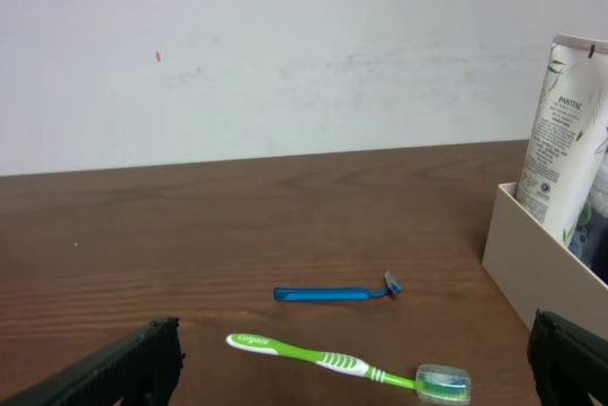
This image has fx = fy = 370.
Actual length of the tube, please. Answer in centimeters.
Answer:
12.7 cm
